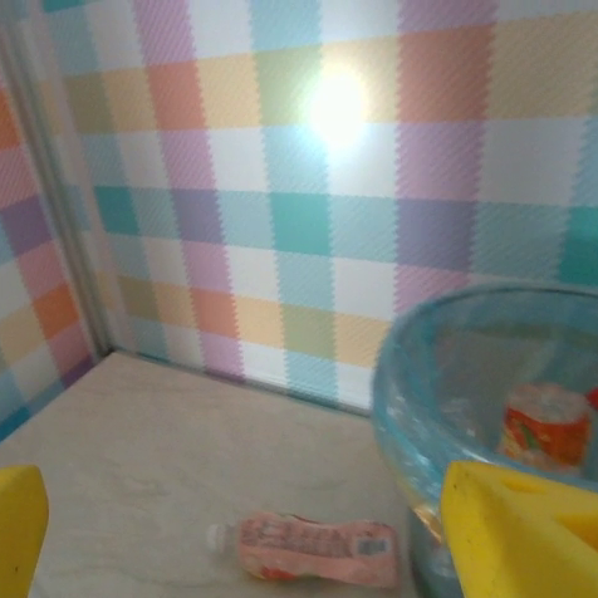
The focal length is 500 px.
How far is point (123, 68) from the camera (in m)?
0.706
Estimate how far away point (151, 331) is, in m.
0.968
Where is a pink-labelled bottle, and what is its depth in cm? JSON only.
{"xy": [303, 550], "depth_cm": 51.8}
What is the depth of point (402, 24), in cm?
50.1
